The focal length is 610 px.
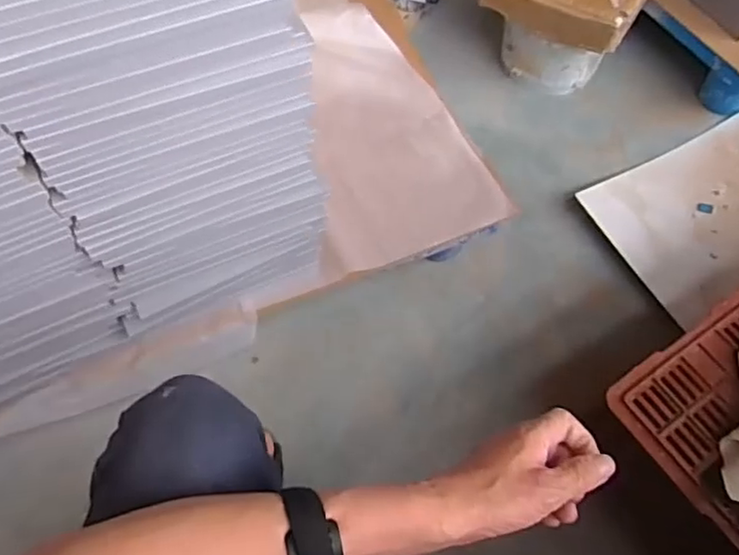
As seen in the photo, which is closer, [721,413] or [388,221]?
[721,413]

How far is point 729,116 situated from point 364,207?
724 mm

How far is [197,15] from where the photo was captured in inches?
19.71

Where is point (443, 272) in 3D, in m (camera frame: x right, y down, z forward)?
(0.125, -0.010, 1.042)

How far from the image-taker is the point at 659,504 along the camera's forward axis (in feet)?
2.60

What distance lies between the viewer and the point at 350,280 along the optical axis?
97.5 centimetres

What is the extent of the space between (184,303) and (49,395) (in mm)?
222

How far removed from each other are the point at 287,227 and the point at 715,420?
1.847 ft

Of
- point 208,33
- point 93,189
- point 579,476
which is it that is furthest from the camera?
point 93,189

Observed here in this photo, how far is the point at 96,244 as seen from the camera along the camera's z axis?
26.04 inches

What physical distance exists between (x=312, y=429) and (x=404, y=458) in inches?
5.84

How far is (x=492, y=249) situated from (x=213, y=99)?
0.60 m

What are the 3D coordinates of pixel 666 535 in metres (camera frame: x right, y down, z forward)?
(0.371, 0.321, 0.781)

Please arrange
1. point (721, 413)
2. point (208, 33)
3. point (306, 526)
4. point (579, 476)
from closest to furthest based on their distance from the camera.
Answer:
point (306, 526) < point (579, 476) < point (208, 33) < point (721, 413)

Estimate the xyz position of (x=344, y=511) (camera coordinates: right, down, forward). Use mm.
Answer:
(-17, 153, 408)

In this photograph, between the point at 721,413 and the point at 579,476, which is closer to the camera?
the point at 579,476

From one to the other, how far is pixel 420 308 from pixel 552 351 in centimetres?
22.0

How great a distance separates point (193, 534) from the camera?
1.259ft

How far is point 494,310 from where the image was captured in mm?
1017

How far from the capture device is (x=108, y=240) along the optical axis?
2.197 ft

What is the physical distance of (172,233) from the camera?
0.72 metres

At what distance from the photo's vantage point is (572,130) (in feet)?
3.86

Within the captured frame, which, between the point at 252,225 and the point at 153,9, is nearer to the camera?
the point at 153,9
